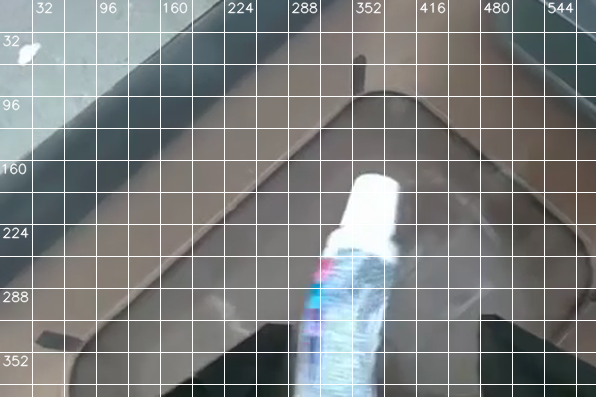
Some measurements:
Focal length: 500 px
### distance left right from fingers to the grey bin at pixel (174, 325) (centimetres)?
The off-center distance of the grey bin at pixel (174, 325) from the gripper centerline is 7.0 centimetres left.

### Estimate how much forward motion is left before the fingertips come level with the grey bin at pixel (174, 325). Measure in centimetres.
The approach depth from the fingertips to the grey bin at pixel (174, 325) is about 6.2 centimetres.

